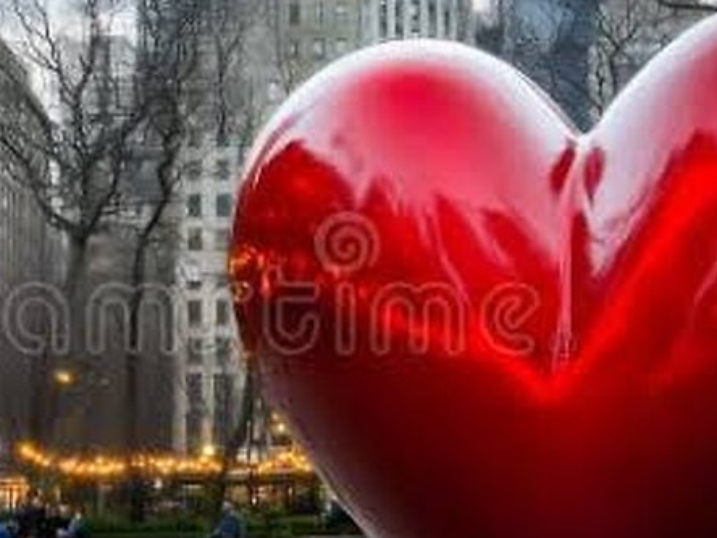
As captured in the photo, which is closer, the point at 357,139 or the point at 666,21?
the point at 357,139

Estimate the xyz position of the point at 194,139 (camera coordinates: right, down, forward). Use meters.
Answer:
(-4.37, -3.45, 57.10)

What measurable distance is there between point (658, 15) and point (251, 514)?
18.5m

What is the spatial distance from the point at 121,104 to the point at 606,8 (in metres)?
16.6

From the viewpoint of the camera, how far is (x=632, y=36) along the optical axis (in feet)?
178

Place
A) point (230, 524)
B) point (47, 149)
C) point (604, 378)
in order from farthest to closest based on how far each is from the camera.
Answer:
1. point (47, 149)
2. point (230, 524)
3. point (604, 378)

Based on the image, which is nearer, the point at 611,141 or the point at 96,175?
the point at 611,141

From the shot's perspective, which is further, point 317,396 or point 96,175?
point 96,175

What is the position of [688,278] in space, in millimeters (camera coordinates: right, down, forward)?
(1658, 49, 10989)

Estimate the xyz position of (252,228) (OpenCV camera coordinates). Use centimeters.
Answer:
(-60, -23, 1221)

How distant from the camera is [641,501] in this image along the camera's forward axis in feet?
36.6

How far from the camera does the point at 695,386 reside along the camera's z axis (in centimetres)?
1099

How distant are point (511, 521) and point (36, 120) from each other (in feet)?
152

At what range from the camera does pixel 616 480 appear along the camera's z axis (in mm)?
11128

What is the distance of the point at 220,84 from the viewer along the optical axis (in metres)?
55.3

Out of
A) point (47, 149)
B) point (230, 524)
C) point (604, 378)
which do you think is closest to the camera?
point (604, 378)

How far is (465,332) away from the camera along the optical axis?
443 inches

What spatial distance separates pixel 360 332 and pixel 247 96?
55445 millimetres

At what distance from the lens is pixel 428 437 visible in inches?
448

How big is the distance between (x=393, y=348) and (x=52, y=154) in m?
42.9

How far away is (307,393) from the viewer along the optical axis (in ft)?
39.1

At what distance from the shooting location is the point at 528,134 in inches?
456

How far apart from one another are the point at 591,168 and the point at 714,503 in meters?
1.85
